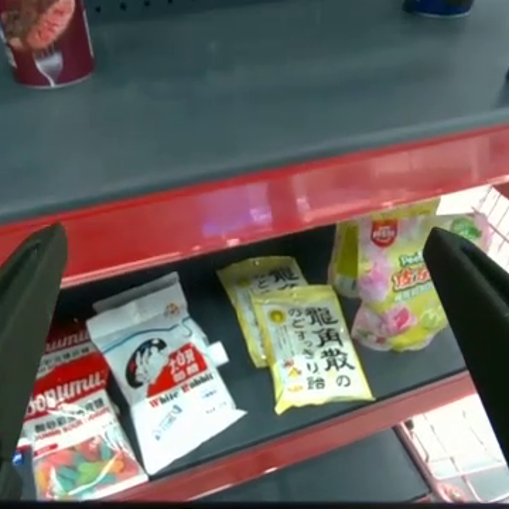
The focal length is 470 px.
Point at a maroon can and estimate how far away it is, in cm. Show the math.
Location: (43, 28)
Edge pixels: (3, 43), (89, 43)
Size in pixels = 89 - 3 = 86 px
Real size ~ 6.2 cm
Distance from the camera = focal length * real size / size in pixels = 470 * 6.2 / 86 = 33.9 cm
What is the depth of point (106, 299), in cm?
68.4
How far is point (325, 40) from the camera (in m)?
0.41
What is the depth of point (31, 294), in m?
0.10
